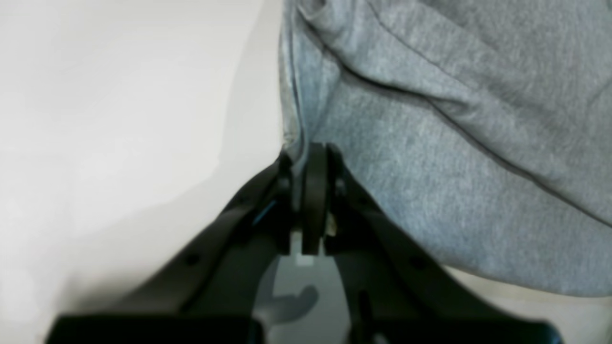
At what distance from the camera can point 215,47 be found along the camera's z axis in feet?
0.44

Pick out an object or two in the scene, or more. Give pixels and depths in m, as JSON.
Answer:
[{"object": "shirt", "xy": [454, 143], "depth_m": 0.161}]

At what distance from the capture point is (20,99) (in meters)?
0.11

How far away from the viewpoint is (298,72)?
0.13 meters

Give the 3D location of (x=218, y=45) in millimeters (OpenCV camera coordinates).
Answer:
(-48, -67, 134)

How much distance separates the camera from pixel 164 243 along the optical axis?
0.12 m

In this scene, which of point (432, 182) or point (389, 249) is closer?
point (389, 249)

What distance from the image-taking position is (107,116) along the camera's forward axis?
120 mm

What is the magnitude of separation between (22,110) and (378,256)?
15.5 centimetres

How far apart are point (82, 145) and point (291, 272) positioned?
0.12 metres

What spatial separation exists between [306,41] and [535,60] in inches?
7.13

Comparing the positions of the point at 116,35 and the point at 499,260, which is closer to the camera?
the point at 116,35

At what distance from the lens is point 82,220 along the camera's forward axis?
0.12 m

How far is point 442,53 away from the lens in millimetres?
160

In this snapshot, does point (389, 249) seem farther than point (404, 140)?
No

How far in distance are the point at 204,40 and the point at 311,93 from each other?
0.06 meters

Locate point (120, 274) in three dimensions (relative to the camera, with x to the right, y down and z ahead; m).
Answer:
(-0.088, 0.046, 0.118)

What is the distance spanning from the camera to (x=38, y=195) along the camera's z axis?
0.11 metres
